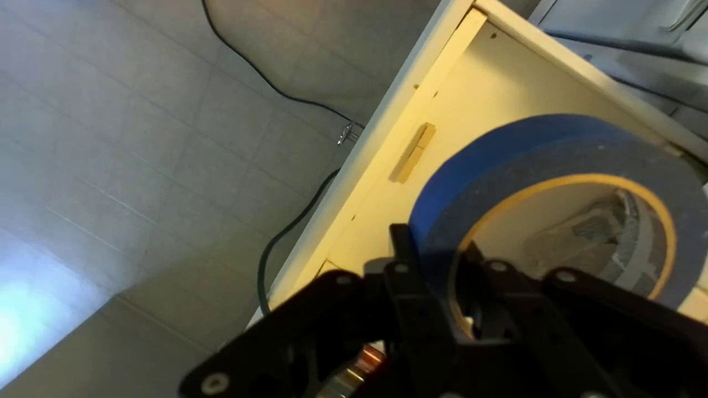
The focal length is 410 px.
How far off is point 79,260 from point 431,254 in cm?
206.6

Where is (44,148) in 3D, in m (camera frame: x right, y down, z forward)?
(-1.202, -0.203, 1.564)

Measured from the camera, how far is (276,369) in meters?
0.087

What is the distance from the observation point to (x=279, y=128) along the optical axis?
1.311 meters

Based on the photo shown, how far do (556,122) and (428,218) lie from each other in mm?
52

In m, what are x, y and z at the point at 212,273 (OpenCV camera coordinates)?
(-0.579, 0.293, 1.629)

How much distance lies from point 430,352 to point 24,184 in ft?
6.877

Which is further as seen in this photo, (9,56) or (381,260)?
(9,56)

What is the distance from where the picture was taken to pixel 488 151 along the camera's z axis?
0.135 metres

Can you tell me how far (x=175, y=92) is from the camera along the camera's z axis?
1.343 meters

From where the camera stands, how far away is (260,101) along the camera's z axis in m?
1.288

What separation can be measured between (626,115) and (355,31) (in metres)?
0.924

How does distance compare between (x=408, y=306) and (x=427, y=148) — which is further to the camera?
(x=427, y=148)

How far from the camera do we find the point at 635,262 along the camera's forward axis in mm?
154

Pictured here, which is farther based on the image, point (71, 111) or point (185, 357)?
point (185, 357)

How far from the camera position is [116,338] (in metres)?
1.648

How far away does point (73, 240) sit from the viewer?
68.33 inches
